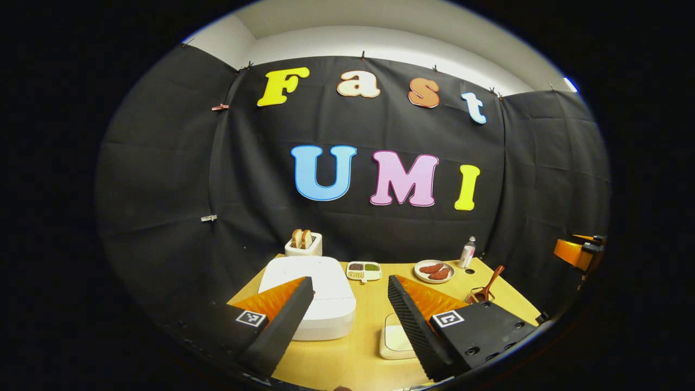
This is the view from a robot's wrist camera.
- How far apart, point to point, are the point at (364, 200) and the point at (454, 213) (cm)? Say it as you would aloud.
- fifty-four centimetres
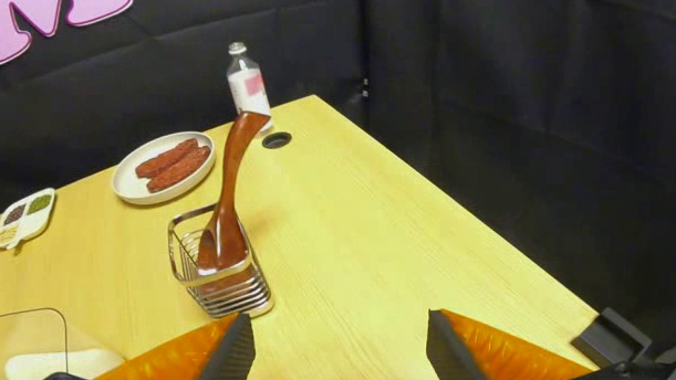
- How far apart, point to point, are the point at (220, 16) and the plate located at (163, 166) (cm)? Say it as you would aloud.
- forty-three centimetres
